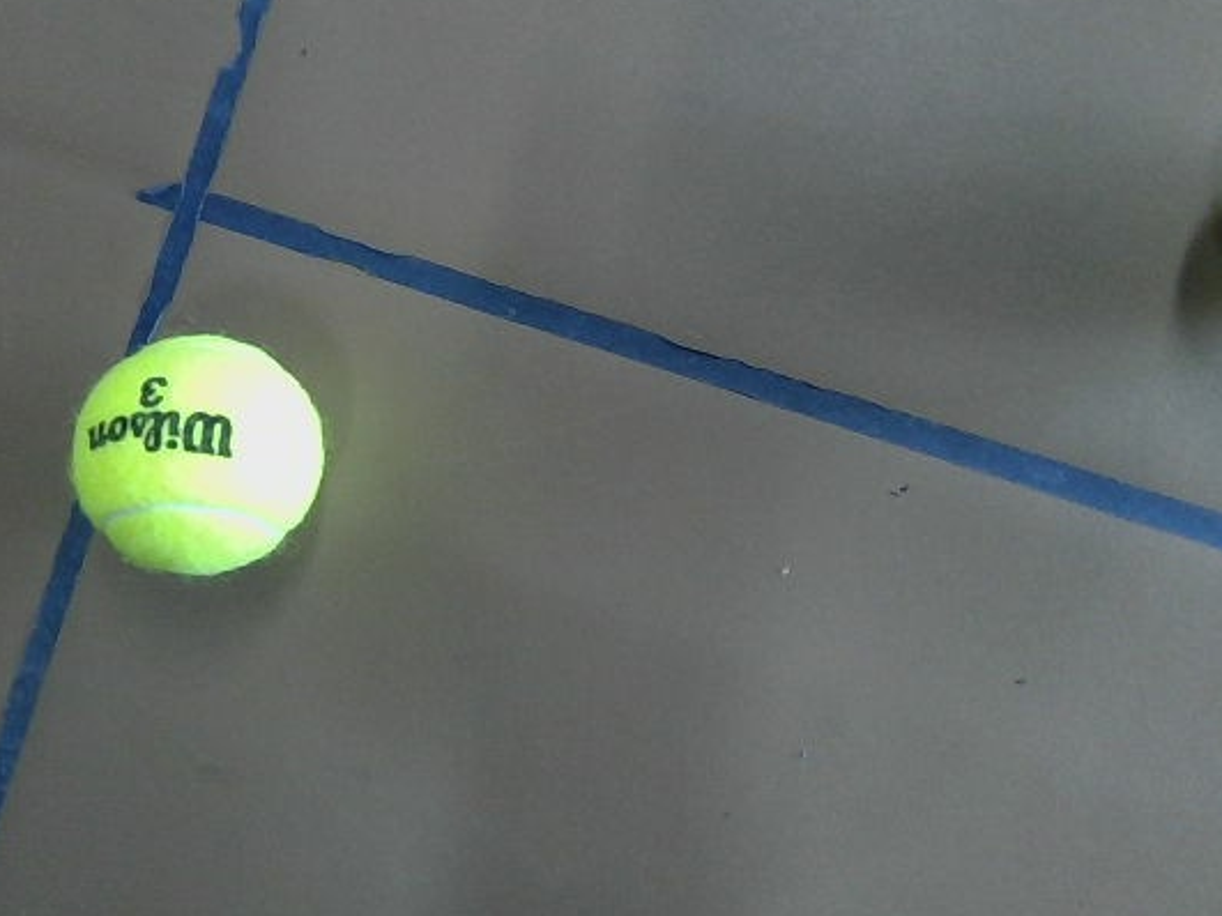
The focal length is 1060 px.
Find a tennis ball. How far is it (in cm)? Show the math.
Location: (196, 445)
Opposite edges: (110, 540), (281, 369)
Apparent size = √((281 - 110)² + (540 - 369)²) = 242 px
Actual size ≈ 6.5 cm
Distance from the camera = focal length · actual size / apparent size = 1060 · 6.5 / 242 = 28.5 cm
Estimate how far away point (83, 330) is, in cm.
35.5
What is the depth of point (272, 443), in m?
0.292
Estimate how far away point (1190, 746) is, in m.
0.309
